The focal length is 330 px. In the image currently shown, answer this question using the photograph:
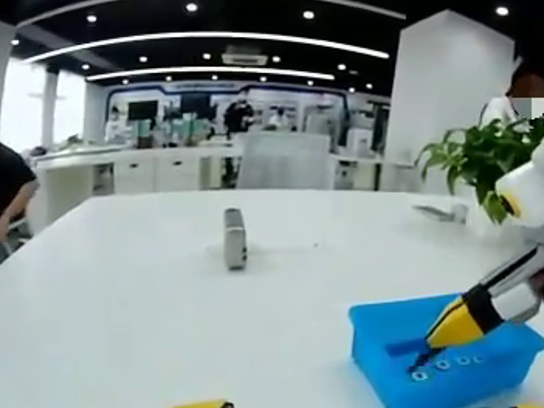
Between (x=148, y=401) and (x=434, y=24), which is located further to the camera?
(x=434, y=24)

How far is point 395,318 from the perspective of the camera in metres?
0.294

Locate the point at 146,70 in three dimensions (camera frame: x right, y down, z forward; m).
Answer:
(-2.359, -2.337, 5.165)

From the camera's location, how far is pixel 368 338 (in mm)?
245

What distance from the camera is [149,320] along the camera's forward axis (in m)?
0.363

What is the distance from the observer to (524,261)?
212 mm

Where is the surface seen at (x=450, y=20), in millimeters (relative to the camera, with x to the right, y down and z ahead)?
(1599, -1943, 2574)

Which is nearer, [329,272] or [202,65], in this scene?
[329,272]

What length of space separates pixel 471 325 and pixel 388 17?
4.356m

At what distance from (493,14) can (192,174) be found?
341.8 cm

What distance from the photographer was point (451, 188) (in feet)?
2.450

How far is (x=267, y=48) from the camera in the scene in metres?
4.930

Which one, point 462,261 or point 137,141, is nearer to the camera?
point 462,261

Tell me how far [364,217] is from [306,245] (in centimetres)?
27.7

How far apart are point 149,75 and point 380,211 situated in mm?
5486

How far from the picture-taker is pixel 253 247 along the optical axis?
0.603 metres

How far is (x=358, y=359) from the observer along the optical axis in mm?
272

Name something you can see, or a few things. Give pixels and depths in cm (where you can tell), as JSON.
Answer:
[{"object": "tweezers", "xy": [414, 359]}, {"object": "potted plant", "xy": [473, 154], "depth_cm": 64.6}]
